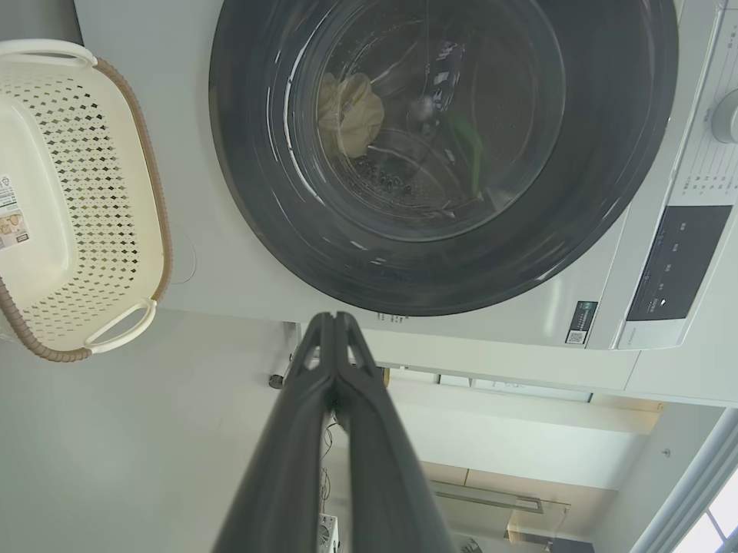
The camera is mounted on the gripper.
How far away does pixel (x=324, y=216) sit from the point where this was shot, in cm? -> 47.0cm
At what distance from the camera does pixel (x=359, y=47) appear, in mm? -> 443mm
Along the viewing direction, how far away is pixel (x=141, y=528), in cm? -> 64.1cm
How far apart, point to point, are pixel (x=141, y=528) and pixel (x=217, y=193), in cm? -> 63.1cm
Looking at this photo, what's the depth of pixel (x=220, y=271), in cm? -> 53.8cm
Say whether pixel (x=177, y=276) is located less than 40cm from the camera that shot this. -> No
